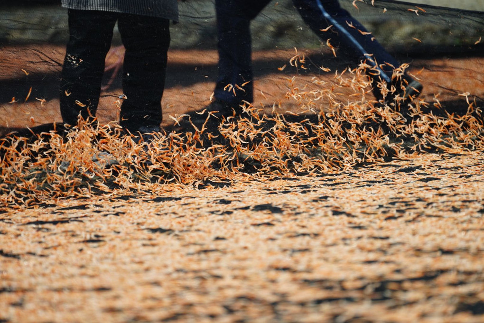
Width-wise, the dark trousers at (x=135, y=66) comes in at 1.4 feet.
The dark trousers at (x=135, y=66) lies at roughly 6.9 feet from the camera.
